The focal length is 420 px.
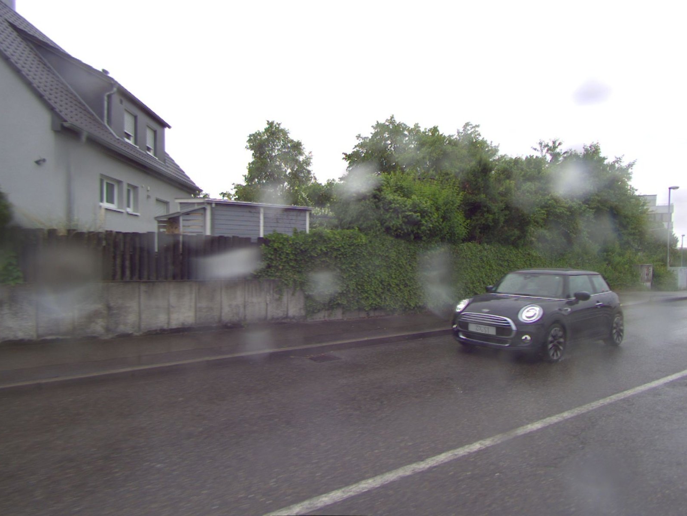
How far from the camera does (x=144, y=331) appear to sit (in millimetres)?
7236

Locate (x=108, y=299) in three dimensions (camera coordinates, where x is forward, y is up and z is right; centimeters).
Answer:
(692, -68, -396)

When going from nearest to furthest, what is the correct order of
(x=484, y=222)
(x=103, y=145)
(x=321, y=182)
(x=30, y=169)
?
(x=30, y=169), (x=103, y=145), (x=484, y=222), (x=321, y=182)

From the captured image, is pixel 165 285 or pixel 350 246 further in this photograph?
pixel 350 246

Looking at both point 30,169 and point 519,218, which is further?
point 519,218

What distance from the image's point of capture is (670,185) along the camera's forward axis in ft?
120

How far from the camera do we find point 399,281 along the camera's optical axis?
10.8m

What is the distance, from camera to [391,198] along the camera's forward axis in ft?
36.1

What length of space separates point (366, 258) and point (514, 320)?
12.6 feet

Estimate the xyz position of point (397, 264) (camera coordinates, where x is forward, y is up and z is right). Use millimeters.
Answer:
(10732, -159, 1344)

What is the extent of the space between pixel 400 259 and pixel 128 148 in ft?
27.2

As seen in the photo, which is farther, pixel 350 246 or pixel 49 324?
pixel 350 246

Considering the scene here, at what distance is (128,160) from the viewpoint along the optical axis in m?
12.6

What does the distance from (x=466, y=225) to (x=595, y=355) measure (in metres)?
6.70

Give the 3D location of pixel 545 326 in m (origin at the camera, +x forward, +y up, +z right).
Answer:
(7.07, -1.07, 3.29)

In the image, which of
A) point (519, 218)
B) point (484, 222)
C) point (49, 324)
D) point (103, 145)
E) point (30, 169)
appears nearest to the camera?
point (49, 324)

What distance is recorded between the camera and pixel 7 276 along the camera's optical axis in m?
6.09

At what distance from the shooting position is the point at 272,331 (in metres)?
8.73

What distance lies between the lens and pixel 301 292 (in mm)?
9253

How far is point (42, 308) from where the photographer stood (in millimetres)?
6355

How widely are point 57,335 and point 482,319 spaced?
7.12m

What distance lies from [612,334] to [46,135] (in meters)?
12.4

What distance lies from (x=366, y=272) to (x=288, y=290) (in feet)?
6.77
